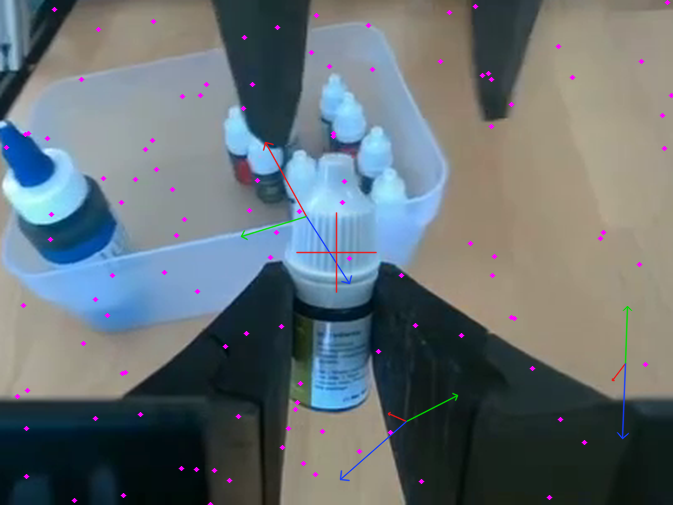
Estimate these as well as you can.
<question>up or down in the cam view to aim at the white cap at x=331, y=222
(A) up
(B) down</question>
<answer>A</answer>
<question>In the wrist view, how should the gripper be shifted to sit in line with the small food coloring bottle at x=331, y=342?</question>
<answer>Left: 2 millimetres, down: 1 millimetre.</answer>
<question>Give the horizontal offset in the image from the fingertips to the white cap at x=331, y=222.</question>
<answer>Left: 2 millimetres.</answer>
